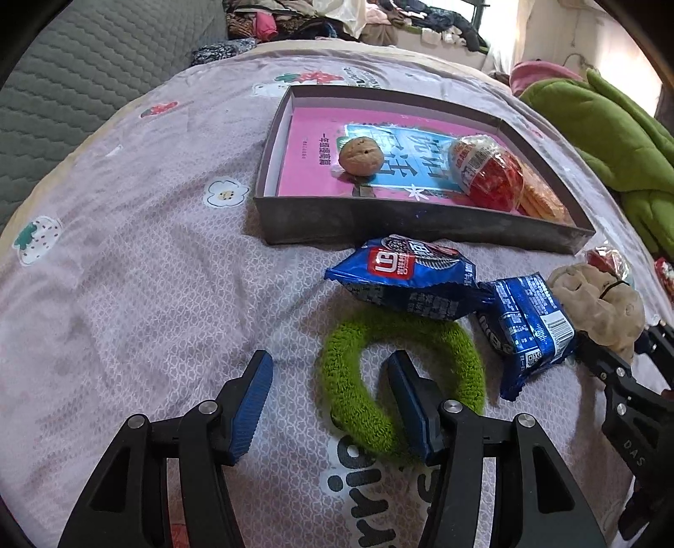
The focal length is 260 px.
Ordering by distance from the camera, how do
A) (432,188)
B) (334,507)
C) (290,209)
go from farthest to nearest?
1. (432,188)
2. (290,209)
3. (334,507)

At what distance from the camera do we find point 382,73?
1.280 ft

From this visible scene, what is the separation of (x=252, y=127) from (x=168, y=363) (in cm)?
24.3

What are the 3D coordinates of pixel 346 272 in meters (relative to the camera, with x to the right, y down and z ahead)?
(0.005, -0.006, 0.105)

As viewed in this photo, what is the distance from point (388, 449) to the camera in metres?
0.085

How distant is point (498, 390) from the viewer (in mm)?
105

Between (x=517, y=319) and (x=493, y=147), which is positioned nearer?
(x=517, y=319)

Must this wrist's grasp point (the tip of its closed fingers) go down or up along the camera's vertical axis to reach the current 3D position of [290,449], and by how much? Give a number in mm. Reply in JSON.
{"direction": "down", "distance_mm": 32}

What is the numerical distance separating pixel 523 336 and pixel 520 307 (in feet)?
0.058

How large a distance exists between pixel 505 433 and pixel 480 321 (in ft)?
0.244

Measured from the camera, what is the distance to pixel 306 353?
116mm

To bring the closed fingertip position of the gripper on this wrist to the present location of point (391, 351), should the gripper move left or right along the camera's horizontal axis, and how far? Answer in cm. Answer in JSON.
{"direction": "right", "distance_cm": 2.8}

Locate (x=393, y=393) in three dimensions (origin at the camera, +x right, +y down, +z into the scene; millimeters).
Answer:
(27, 46, 107)

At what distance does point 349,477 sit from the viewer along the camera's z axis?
8.9 cm

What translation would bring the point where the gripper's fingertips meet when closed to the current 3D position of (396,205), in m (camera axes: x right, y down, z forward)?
(0.035, -0.081, 0.007)

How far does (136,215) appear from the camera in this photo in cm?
14.9

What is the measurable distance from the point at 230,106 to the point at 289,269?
29.2cm

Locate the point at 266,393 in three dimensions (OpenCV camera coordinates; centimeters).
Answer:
(-2.8, 4.4, 10.2)

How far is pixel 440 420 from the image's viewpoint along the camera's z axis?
0.235ft

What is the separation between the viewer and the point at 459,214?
0.469 feet

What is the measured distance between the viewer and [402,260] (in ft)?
0.350

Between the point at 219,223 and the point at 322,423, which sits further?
the point at 219,223

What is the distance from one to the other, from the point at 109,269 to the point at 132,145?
0.223 metres

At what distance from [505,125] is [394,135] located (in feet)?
0.654

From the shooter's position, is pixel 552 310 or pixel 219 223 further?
pixel 219 223

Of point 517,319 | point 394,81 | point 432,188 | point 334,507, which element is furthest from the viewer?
point 394,81

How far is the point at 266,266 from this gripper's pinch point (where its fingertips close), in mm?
60
